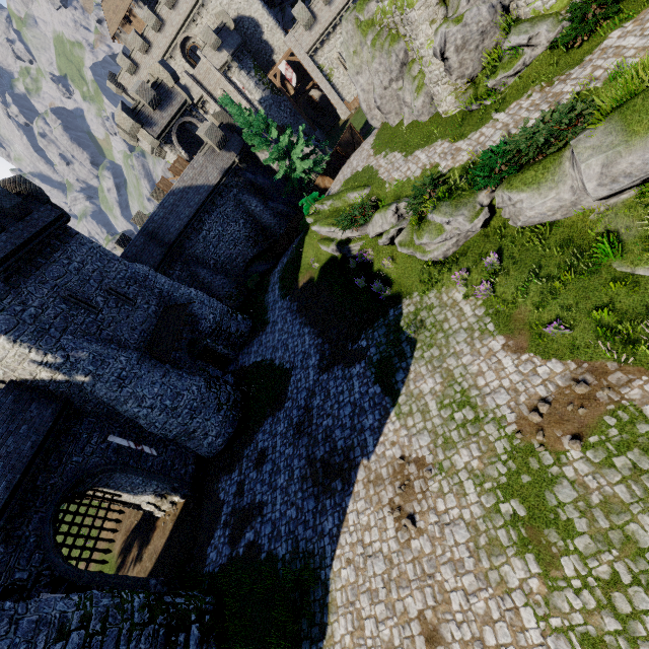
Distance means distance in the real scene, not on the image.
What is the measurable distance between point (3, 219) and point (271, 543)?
2150 cm

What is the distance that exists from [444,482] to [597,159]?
380 inches

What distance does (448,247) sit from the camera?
13383 mm

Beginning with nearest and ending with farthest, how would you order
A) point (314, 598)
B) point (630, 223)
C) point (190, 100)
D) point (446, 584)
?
point (446, 584) → point (630, 223) → point (314, 598) → point (190, 100)

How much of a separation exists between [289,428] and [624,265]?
14.4 meters

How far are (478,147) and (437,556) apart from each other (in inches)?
585

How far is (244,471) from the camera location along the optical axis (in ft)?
57.0

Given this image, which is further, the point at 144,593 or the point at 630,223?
the point at 144,593

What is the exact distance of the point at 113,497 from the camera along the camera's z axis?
767 inches

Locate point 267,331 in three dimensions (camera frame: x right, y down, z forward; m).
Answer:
(-4.31, 0.50, 24.44)

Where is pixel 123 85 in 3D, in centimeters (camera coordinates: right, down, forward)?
(-2638, -3130, 4253)

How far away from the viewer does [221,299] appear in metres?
31.8

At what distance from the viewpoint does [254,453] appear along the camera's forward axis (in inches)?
693

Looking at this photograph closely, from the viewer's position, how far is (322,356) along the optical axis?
58.4ft

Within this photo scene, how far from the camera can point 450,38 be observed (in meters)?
13.9

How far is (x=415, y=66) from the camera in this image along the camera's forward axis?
17844mm

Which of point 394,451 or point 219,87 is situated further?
point 219,87

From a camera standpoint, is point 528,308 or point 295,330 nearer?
point 528,308

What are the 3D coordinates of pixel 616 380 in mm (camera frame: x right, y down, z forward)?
(7230, 1396, 8047)

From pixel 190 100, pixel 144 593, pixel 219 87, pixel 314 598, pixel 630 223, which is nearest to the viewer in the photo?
pixel 630 223

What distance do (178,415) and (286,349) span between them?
24.0 feet

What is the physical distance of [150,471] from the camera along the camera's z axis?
1902cm

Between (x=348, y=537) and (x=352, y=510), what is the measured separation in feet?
2.67
